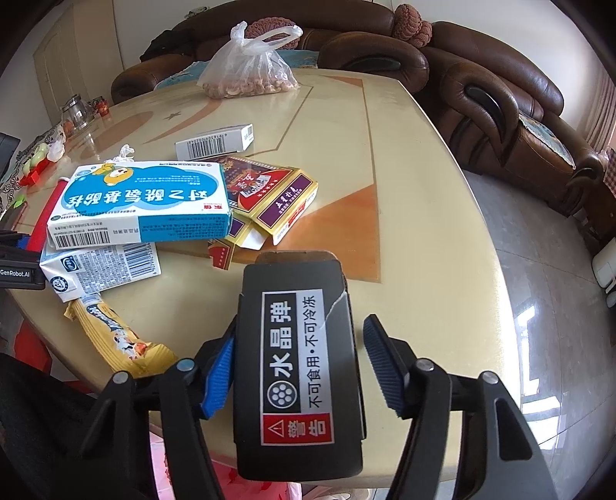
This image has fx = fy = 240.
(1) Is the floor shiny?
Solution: Yes, the grey tiled floor is shiny and reflects light.
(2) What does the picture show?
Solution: A black gripper is around a dark box with a white and red label, at a table holding several small boxes, a yellow wrapper and a plastic bag, with brown sofas behind.
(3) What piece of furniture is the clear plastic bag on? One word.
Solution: Table
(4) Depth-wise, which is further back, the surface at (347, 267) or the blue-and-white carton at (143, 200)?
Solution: The surface at (347, 267) is deeper.
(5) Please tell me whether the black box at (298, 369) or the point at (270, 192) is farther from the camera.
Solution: Looks like the point at (270, 192).
